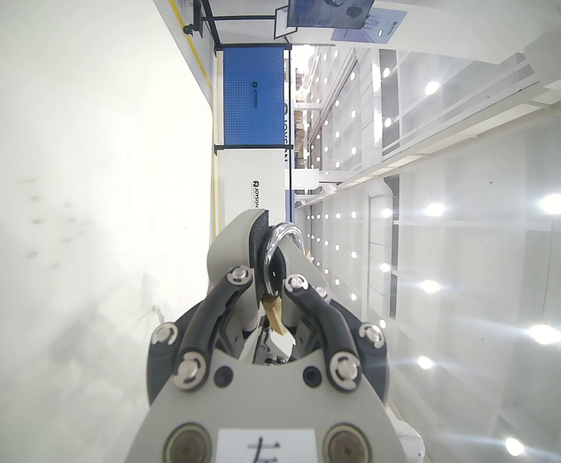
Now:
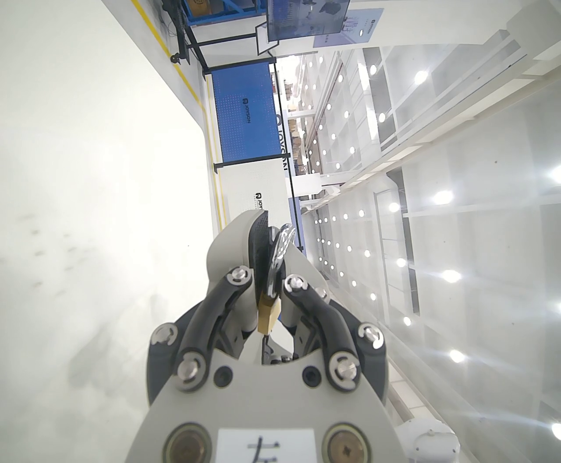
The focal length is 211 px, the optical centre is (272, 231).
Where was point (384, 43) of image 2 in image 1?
[401, 47]
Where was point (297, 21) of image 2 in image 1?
[318, 15]
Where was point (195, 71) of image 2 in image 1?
[206, 46]
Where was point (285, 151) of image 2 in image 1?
[287, 143]
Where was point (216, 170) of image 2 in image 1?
[216, 152]
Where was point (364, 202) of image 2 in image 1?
[358, 204]
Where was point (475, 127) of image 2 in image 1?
[477, 145]
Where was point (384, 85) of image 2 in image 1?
[395, 90]
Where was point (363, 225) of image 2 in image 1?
[354, 226]
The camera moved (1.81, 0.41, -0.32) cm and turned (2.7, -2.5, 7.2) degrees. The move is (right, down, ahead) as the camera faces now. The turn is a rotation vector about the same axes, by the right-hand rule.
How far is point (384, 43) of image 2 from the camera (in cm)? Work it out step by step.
In image 1: (401, 47)
Lens distortion: too large to triangulate
Depth ≈ 283.2 cm
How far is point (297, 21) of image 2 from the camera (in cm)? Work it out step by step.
In image 1: (318, 15)
Lens distortion: too large to triangulate
Depth ≈ 196.0 cm
